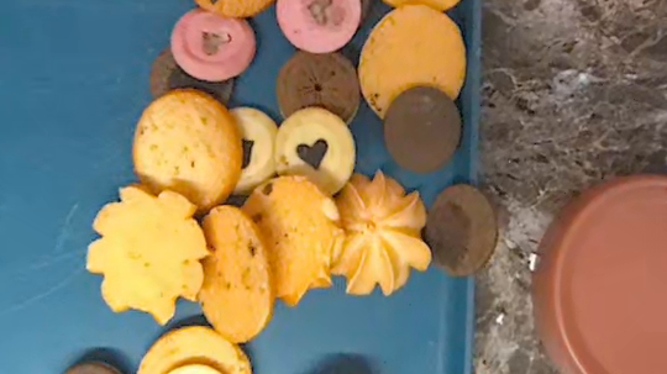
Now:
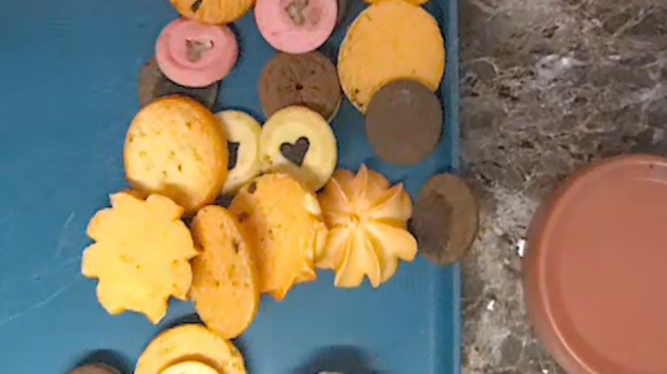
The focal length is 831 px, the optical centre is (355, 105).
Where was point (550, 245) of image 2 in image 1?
[564, 261]
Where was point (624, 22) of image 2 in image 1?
[642, 42]
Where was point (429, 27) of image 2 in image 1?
[451, 35]
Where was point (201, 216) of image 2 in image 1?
[215, 216]
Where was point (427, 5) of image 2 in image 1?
[451, 12]
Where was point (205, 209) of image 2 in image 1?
[218, 208]
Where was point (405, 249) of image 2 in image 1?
[419, 259]
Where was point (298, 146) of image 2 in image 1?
[316, 148]
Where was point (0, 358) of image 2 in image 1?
out of view
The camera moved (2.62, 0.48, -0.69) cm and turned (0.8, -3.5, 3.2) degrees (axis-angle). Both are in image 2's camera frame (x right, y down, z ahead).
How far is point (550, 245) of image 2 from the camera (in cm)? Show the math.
Match in image 1: (564, 261)
Lens distortion: small, but non-square pixels can throw off triangulation
Estimated depth ≈ 29.8 cm
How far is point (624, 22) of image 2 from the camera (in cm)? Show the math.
Match in image 1: (642, 42)
Lens distortion: small
With the camera's turn undone = (642, 42) rotated by (-0.8, 3.5, -3.2) degrees = (696, 35)
Parallax in x = 696 - 624 = 72 px
Pixels from centre = 696 - 355 = 341 px
Depth = (focal length × move right - pixels from centre × move ahead) / parallax = (831 × 2.62 - 341 × (-0.69)) / 72 = (2177.22 - (-235.29)) / 72 = 2412.51 / 72 = 33.5 cm
